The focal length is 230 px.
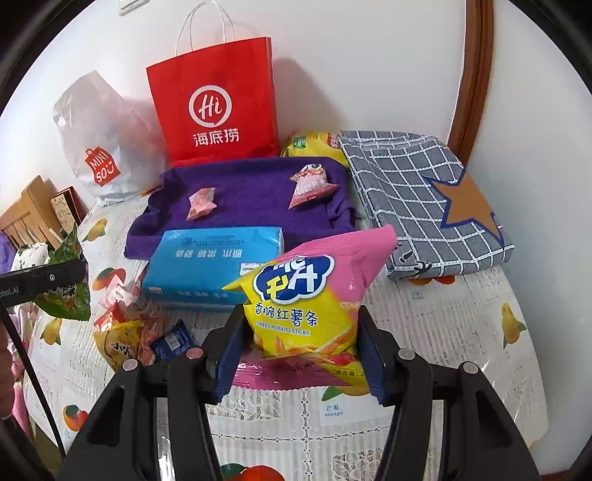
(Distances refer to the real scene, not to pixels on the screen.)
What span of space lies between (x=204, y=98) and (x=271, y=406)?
0.459 metres

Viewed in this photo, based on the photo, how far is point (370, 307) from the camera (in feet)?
0.818

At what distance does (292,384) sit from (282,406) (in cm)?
9.4

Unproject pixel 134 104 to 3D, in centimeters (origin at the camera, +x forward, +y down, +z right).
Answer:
(36.4, -36.8, -41.6)

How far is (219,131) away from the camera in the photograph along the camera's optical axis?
0.363 meters

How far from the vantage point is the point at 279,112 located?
17.58 inches

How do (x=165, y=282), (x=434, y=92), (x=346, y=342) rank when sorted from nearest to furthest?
1. (x=346, y=342)
2. (x=165, y=282)
3. (x=434, y=92)

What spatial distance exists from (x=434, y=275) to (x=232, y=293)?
242 millimetres

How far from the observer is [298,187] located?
33.4cm

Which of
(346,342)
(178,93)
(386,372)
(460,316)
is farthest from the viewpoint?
(178,93)

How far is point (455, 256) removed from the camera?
0.867ft

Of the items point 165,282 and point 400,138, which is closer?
point 165,282

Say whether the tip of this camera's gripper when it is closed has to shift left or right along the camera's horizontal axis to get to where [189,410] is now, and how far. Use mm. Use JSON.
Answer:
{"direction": "left", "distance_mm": 33}

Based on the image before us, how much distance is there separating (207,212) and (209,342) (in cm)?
29.7

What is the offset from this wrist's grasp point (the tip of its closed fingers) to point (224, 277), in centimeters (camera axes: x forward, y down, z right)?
(8.1, -1.2, -7.5)

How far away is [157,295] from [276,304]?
190 millimetres

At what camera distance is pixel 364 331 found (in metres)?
0.094

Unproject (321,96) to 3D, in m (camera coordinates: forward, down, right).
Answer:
(0.421, -0.345, 0.046)

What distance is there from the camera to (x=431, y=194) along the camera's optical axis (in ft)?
1.157

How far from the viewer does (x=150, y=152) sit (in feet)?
1.222

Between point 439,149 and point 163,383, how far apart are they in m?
0.528

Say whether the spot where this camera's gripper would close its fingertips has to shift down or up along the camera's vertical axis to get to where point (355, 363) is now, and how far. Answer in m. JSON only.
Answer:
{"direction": "down", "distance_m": 0.017}

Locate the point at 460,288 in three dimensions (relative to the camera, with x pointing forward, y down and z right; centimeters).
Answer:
(25.9, 5.1, 22.4)

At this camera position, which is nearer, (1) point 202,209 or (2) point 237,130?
(1) point 202,209

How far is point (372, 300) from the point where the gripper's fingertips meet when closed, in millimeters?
153

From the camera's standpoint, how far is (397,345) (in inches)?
3.17

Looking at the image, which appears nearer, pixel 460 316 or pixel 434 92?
pixel 460 316
